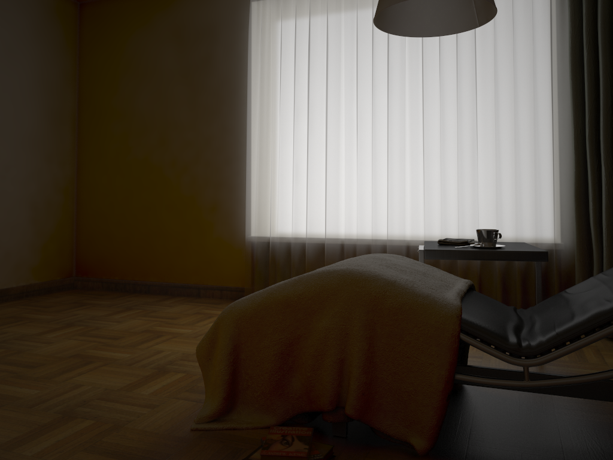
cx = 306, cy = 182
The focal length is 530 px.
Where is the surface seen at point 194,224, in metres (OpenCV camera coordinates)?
(-0.87, 0.33, 4.10)

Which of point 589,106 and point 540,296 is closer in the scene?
point 540,296

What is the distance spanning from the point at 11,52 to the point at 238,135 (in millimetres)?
1819

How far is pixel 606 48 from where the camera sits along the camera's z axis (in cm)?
281

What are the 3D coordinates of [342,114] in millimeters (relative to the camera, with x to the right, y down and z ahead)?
(249, -466, 3640)

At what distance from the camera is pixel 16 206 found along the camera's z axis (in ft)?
13.1

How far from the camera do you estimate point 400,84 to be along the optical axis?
347 cm

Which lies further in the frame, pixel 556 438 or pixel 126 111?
pixel 126 111

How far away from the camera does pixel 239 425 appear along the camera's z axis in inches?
66.2

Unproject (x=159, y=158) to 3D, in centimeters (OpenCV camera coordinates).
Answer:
(-118, -19, 424)

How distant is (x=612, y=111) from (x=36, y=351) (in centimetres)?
317

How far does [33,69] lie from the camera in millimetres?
4166

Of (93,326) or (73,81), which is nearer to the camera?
(93,326)

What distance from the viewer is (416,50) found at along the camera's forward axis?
3436 mm

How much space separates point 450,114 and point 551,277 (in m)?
1.16

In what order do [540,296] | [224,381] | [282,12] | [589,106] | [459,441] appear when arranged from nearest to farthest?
1. [459,441]
2. [224,381]
3. [540,296]
4. [589,106]
5. [282,12]

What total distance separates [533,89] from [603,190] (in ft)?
2.39

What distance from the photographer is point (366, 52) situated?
11.7ft

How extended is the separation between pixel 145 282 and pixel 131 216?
1.79ft

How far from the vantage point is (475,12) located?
208 cm

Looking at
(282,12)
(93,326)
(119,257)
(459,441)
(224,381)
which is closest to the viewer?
(459,441)

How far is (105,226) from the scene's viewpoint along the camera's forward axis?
441cm

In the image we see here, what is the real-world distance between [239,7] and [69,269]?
259 cm
